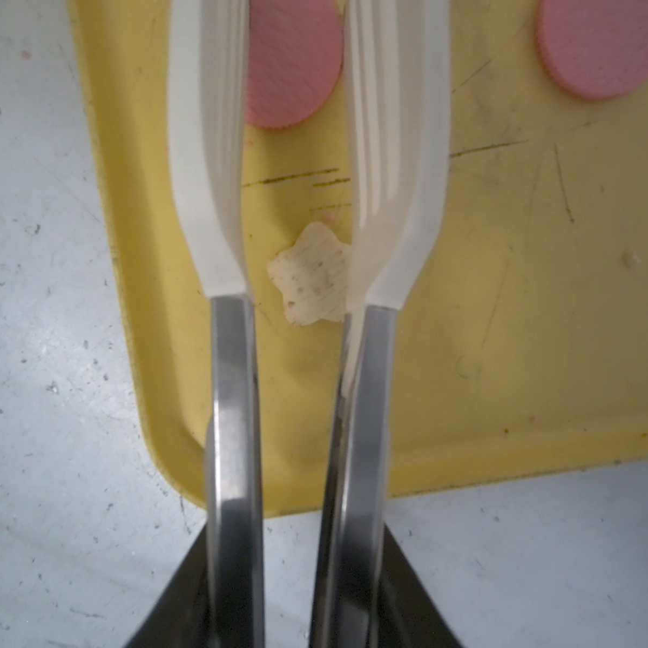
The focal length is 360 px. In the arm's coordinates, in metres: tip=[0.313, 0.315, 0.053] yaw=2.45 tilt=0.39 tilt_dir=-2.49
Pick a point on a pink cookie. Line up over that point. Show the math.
Pink cookie: pixel (606, 41)
Going straight down, the gripper lands at: (288, 473)
Error right in the image ≈ 0.095 m
Error up in the image ≈ 0.131 m
Image right, in the arm's axes = (cos(yaw), sin(yaw)) = (cos(2.45), sin(2.45)) = (-0.770, 0.638)
Image up, in the arm's axes = (-sin(yaw), cos(yaw)) = (-0.638, -0.770)
Move = error right × image right + error up × image up = 0.095 × (-0.770, 0.638) + 0.131 × (-0.638, -0.770) = (-0.157, -0.040) m
Target = tip + move = (0.313, 0.315) + (-0.157, -0.040) = (0.156, 0.275) m
Length of the move = √((-0.157)² + (-0.040)²) = 0.162 m
Lined up before moving (within 0.02 m)? 0.162 ≥ 0.02, so no
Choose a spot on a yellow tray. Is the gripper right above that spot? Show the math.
Yellow tray: pixel (569, 360)
Going straight down, the gripper lands at: (288, 473)
Error right in the image ≈ 0.097 m
Error up in the image ≈ 0.038 m
Image right, in the arm's axes = (cos(yaw), sin(yaw)) = (cos(2.45), sin(2.45)) = (-0.770, 0.638)
Image up, in the arm's axes = (-sin(yaw), cos(yaw)) = (-0.638, -0.770)
Move = error right × image right + error up × image up = 0.097 × (-0.770, 0.638) + 0.038 × (-0.638, -0.770) = (-0.099, 0.033) m
Target = tip + move = (0.313, 0.315) + (-0.099, 0.033) = (0.214, 0.348) m
Length of the move = √((-0.099)² + 0.033²) = 0.104 m
Lined up (within 0.02 m)? 0.104 ≥ 0.02, so no
